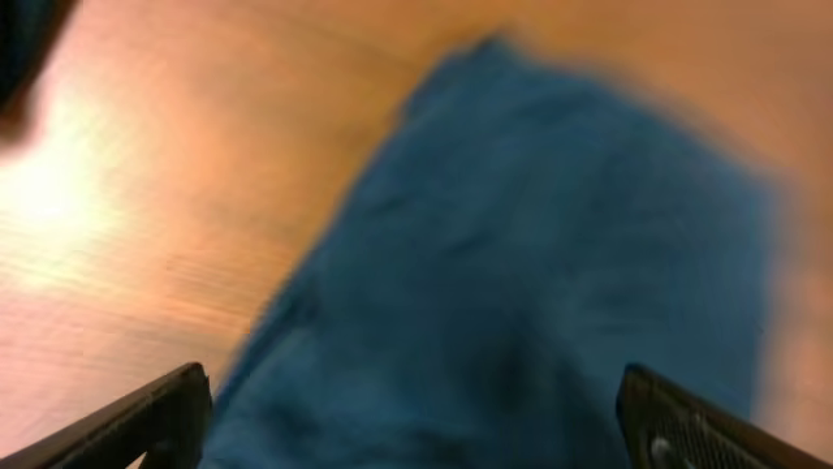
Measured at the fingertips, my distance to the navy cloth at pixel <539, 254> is 15.7cm.
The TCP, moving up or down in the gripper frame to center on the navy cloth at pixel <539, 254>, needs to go 4.1cm down.
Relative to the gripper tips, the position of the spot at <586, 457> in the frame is lower.
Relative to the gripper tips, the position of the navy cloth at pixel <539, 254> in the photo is higher.
